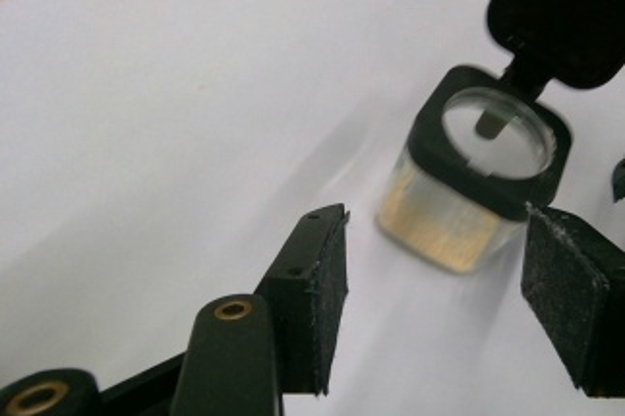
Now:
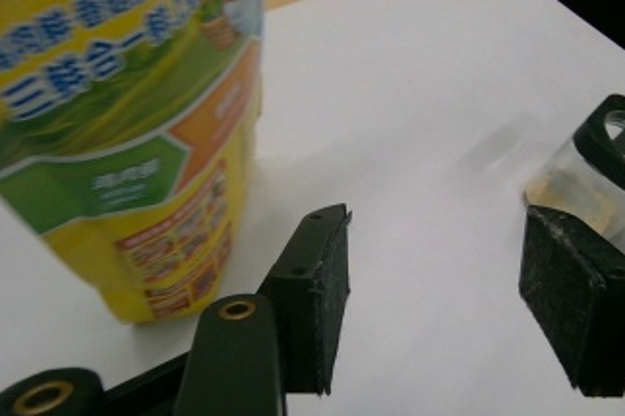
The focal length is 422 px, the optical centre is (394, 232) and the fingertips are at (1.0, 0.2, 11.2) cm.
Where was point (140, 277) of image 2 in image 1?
out of view
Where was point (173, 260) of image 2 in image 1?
out of view
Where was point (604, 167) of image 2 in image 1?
[453, 182]
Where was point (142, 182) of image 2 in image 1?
out of view
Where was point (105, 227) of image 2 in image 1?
out of view
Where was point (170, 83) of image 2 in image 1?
out of view
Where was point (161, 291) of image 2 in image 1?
out of view
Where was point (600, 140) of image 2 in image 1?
[438, 148]
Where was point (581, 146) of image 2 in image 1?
[418, 158]
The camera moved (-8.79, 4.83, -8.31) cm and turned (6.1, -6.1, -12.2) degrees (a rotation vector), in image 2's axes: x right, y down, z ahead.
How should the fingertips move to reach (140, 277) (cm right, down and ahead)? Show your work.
Match in image 1: out of view, so can't triangulate
Depth ≈ 16.1 cm
Right of the camera = (x - centre x) × depth / focal length = (140 - 394) × 16.1 / 422 = -9.7 cm
Down from the camera = (y - centre y) × depth / focal length = (277 - 232) × 16.1 / 422 = 1.7 cm
Offset = (right, down, depth) - fingertips = (-9.7, 1.7, 16.1) - (1.0, 0.2, 11.2) = (-10.7, 1.5, 4.9) cm
Would closing now pinch that exact spot? no
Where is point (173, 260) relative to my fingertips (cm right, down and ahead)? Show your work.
Match in image 1: out of view, so can't triangulate
Depth ≈ 16.6 cm
Right of the camera = (x - centre x) × depth / focal length = (173 - 394) × 16.6 / 422 = -8.7 cm
Down from the camera = (y - centre y) × depth / focal length = (260 - 232) × 16.6 / 422 = 1.1 cm
Offset = (right, down, depth) - fingertips = (-8.7, 1.1, 16.6) - (1.0, 0.2, 11.2) = (-9.7, 0.9, 5.4) cm
Would closing now pinch that exact spot? no
